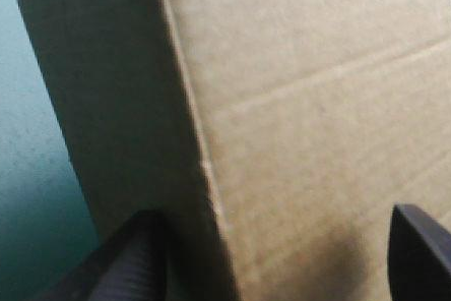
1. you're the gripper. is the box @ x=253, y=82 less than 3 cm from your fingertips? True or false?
false
